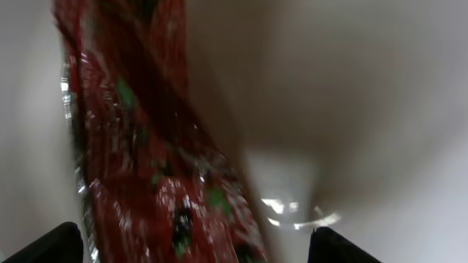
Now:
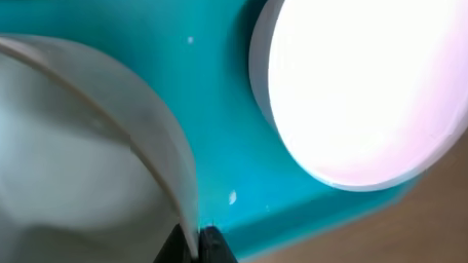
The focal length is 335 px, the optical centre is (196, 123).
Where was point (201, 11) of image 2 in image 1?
out of view
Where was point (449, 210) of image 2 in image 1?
out of view
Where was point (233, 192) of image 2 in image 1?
out of view
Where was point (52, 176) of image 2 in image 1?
out of view
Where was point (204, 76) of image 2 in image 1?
out of view
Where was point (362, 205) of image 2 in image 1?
out of view
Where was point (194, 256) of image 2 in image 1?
on the gripper
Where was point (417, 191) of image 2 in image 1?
out of view
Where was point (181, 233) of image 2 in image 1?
on the gripper
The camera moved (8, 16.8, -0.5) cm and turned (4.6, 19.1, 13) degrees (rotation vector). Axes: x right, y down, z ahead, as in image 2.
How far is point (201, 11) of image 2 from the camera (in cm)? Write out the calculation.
In image 1: out of view, so can't triangulate
Estimated depth ≈ 17.1 cm
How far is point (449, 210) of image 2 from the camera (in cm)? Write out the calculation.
In image 1: out of view, so can't triangulate
Estimated depth ≈ 26.0 cm
